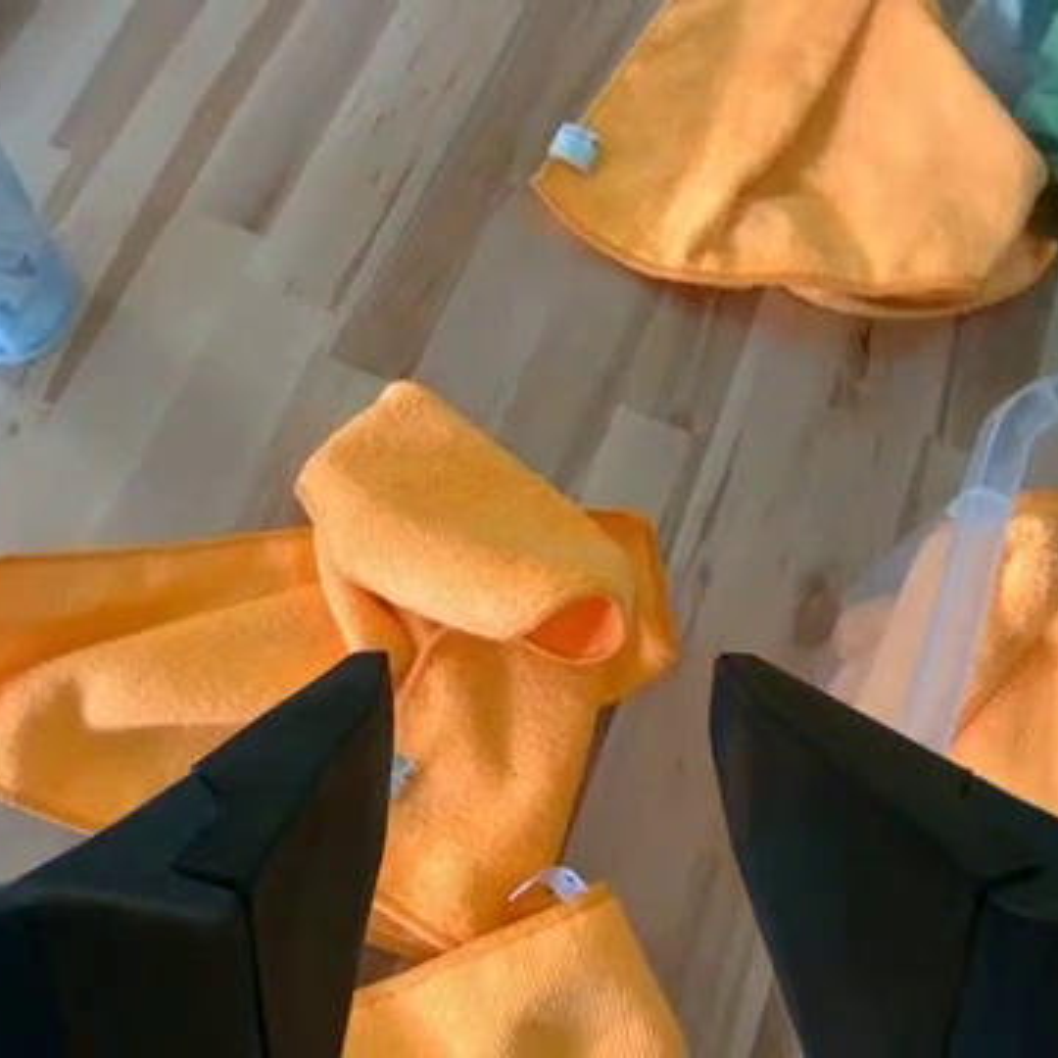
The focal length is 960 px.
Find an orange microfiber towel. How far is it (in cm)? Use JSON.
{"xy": [806, 160], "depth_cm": 45.3}
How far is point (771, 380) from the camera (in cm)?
43.2
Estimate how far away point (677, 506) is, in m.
0.410
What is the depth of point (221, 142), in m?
0.451
